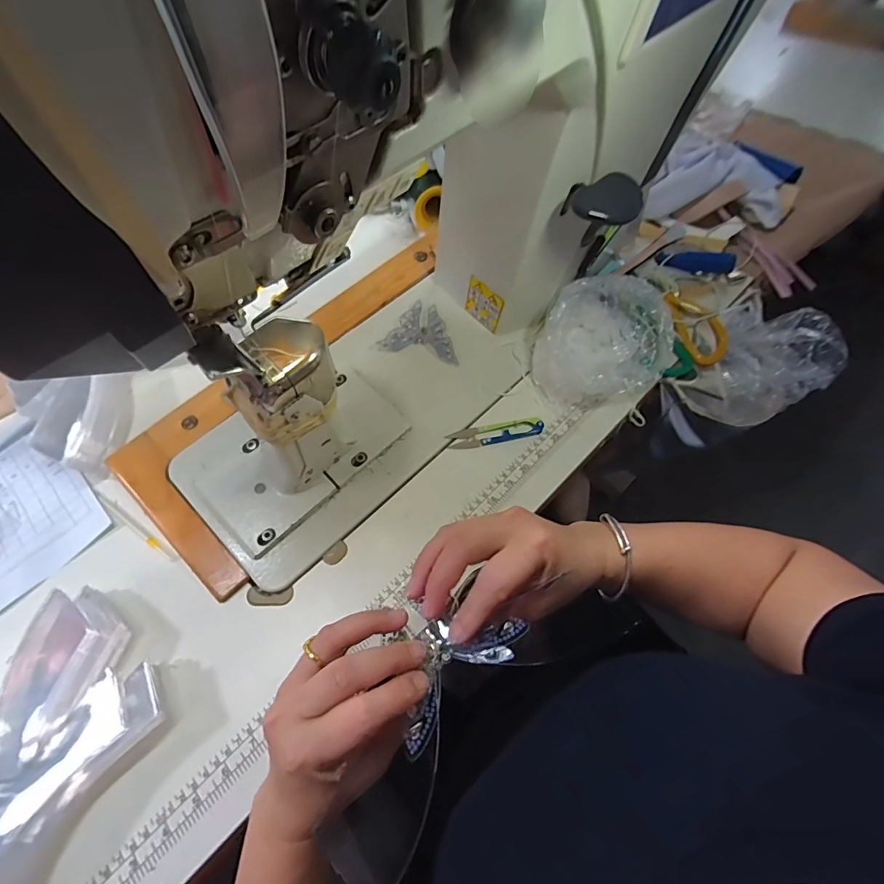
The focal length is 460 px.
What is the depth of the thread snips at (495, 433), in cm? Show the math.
Endpoints: (449, 441), (544, 425)
Real size ≈ 10.4 cm
Size in pixels = sqrt((544 - 449)^2 + (441 - 425)^2) = 96 px
Distance = focal length * real size / size in pixels = 460 * 10.4 / 96 = 49.8 cm
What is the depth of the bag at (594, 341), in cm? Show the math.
Endpoints: (530, 358), (676, 357)
Real size ≈ 15.7 cm
Size in pixels = sqrt((676 - 530)^2 + (358 - 357)^2) = 146 px
Distance = focal length * real size / size in pixels = 460 * 15.7 / 146 = 49.5 cm
